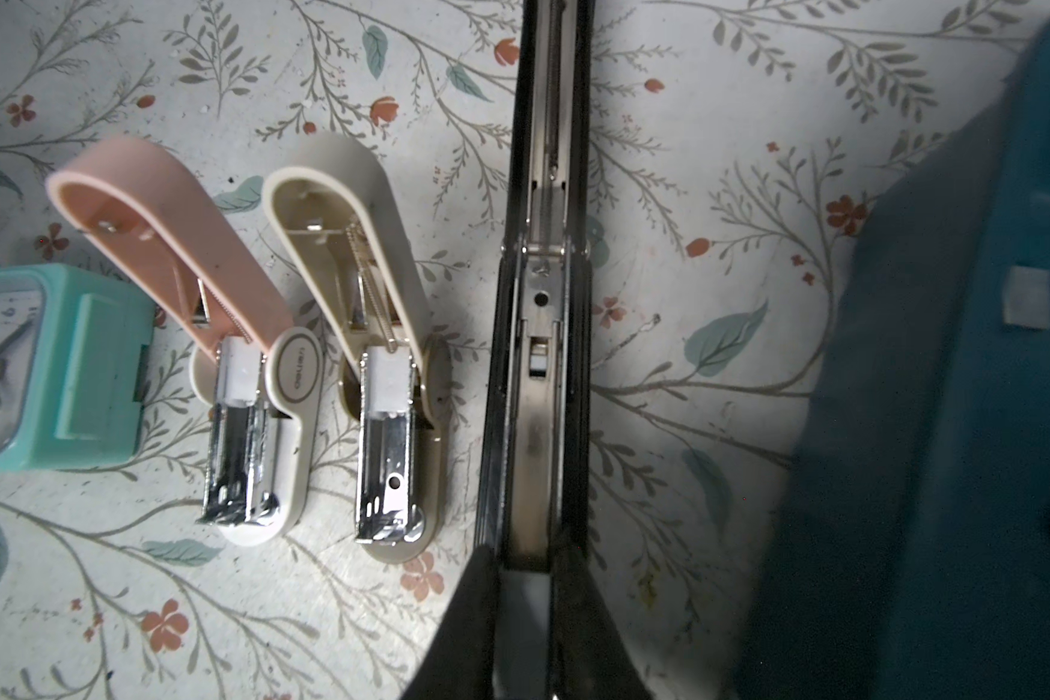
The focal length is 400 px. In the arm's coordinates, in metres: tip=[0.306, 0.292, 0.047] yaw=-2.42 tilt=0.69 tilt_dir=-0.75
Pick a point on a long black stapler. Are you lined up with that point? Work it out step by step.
Long black stapler: pixel (550, 173)
Going straight down, the gripper lands at: (523, 567)
Gap right in the picture ≈ 0.008 m
Gap up in the picture ≈ 0.100 m
Picture right, in the arm's axes = (cos(yaw), sin(yaw)) = (cos(-2.42), sin(-2.42)) = (-0.751, -0.661)
Picture up, in the arm's axes = (-sin(yaw), cos(yaw)) = (0.661, -0.751)
Move = gap right · picture right + gap up · picture up = 0.008 · (-0.751, -0.661) + 0.100 · (0.661, -0.751) = (0.060, -0.080) m
Goal = tip + move = (0.306, 0.292) + (0.060, -0.080) = (0.366, 0.212) m
Length of the move = √(0.060² + (-0.080)²) = 0.100 m
Lined up (within 0.02 m)? 0.100 ≥ 0.02, so no
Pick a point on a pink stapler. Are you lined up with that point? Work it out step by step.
Pink stapler: pixel (178, 236)
Going straight down, the gripper lands at: (523, 567)
Gap right in the picture ≈ -0.075 m
Gap up in the picture ≈ 0.069 m
Picture right, in the arm's axes = (cos(yaw), sin(yaw)) = (cos(-2.42), sin(-2.42)) = (-0.751, -0.661)
Picture up, in the arm's axes = (-sin(yaw), cos(yaw)) = (0.661, -0.751)
Move = gap right · picture right + gap up · picture up = -0.075 · (-0.751, -0.661) + 0.069 · (0.661, -0.751) = (0.102, -0.002) m
Goal = tip + move = (0.306, 0.292) + (0.102, -0.002) = (0.408, 0.290) m
Length of the move = √(0.102² + (-0.002)²) = 0.102 m
Lined up (within 0.02 m)? 0.102 ≥ 0.02, so no
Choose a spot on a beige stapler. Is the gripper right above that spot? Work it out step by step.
Beige stapler: pixel (346, 224)
Going straight down, the gripper lands at: (523, 567)
Gap right in the picture ≈ -0.035 m
Gap up in the picture ≈ 0.069 m
Picture right, in the arm's axes = (cos(yaw), sin(yaw)) = (cos(-2.42), sin(-2.42)) = (-0.751, -0.661)
Picture up, in the arm's axes = (-sin(yaw), cos(yaw)) = (0.661, -0.751)
Move = gap right · picture right + gap up · picture up = -0.035 · (-0.751, -0.661) + 0.069 · (0.661, -0.751) = (0.072, -0.029) m
Goal = tip + move = (0.306, 0.292) + (0.072, -0.029) = (0.378, 0.263) m
Length of the move = √(0.072² + (-0.029)²) = 0.078 m
Lined up (within 0.02 m)? 0.078 ≥ 0.02, so no
